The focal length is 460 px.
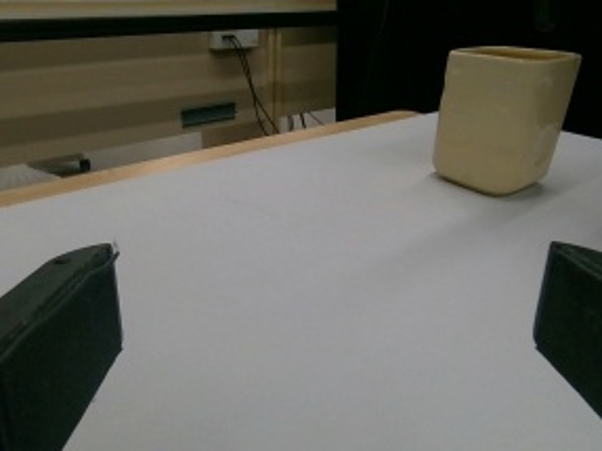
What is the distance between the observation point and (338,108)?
1607 mm

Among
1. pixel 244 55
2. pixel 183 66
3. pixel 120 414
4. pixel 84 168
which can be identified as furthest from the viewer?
pixel 84 168

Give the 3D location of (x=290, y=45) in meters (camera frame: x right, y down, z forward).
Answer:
(-0.040, -0.641, 1.629)

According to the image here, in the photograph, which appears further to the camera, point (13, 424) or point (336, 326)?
point (336, 326)

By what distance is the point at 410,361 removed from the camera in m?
0.215

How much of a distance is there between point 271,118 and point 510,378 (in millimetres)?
1591

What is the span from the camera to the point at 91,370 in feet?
0.265

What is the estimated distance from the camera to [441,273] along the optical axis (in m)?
0.283

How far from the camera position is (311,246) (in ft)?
1.010

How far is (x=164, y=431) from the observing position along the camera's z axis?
174mm

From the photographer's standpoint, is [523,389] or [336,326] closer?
[523,389]

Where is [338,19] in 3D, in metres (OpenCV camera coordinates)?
(0.116, -0.648, 1.453)

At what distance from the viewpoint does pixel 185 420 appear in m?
0.179

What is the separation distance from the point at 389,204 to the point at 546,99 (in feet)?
0.459

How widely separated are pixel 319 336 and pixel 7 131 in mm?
1317

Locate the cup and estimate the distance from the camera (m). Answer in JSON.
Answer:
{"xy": [504, 116], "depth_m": 0.360}

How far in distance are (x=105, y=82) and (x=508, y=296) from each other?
52.93 inches

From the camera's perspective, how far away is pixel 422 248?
0.310 metres
